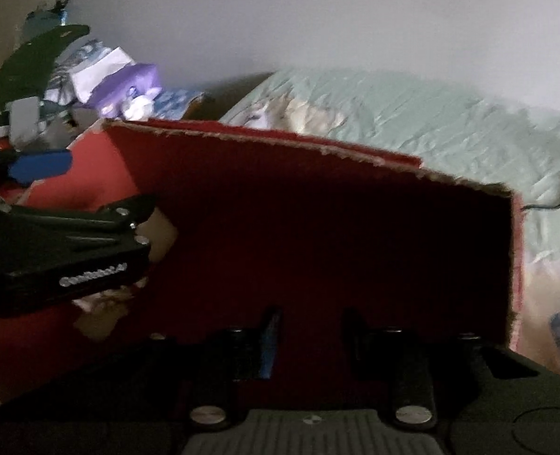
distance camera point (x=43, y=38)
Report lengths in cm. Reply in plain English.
The z-distance from the camera to point (x=43, y=38) is 49 centimeters.
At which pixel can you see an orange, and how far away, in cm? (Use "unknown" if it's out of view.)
unknown
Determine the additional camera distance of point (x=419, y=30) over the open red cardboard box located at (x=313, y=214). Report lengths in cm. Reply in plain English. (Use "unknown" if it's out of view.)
The camera's distance to point (x=419, y=30) is greater than its distance to the open red cardboard box located at (x=313, y=214) by 19 centimeters.
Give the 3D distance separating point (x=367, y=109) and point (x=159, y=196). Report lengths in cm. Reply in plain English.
Point (x=159, y=196) lies at a distance from point (x=367, y=109) of about 29 centimeters.
